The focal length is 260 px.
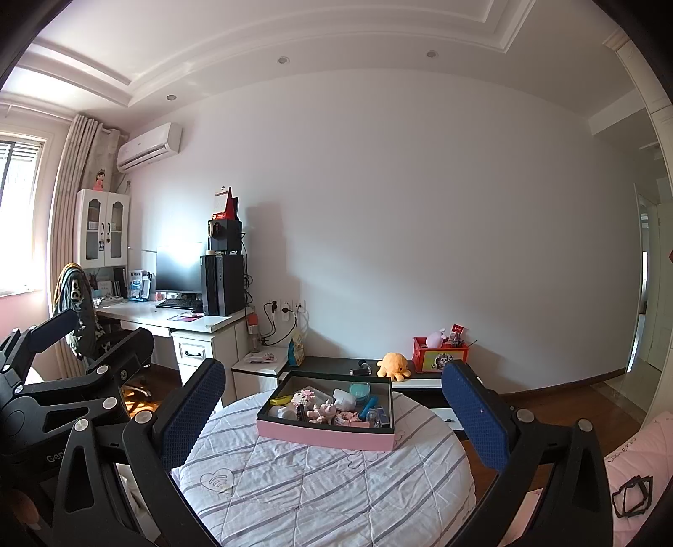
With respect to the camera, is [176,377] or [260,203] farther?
[176,377]

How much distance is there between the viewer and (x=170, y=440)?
0.216ft

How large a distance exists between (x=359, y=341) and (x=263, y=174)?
1.343 metres

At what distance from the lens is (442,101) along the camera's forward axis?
1.452 meters

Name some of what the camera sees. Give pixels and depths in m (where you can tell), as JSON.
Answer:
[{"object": "low dark cabinet", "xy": [336, 364], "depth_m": 1.617}, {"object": "quilt", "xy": [320, 492], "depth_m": 0.330}, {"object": "orange plush", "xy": [393, 364], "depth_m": 1.388}, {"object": "draped chair", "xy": [79, 306]}, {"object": "red box", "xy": [439, 358], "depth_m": 1.422}, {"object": "white desk", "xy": [197, 321], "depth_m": 1.324}]

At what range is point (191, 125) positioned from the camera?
173.8cm

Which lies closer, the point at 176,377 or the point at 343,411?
the point at 343,411

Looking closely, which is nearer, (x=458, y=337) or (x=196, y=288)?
(x=458, y=337)

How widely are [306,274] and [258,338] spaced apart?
543mm

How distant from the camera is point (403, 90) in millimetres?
1485

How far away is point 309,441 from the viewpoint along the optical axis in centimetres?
45.9

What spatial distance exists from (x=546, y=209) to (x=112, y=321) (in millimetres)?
3423

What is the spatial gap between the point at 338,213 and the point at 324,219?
0.324ft

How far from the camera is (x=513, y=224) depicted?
4.840ft

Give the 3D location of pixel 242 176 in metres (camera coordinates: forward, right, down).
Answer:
(1.714, -0.660, -0.830)

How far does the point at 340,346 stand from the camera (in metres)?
1.715

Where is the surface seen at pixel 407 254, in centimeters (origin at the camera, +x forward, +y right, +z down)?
(160.7, 48.4, -21.7)

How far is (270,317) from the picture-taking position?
5.740ft
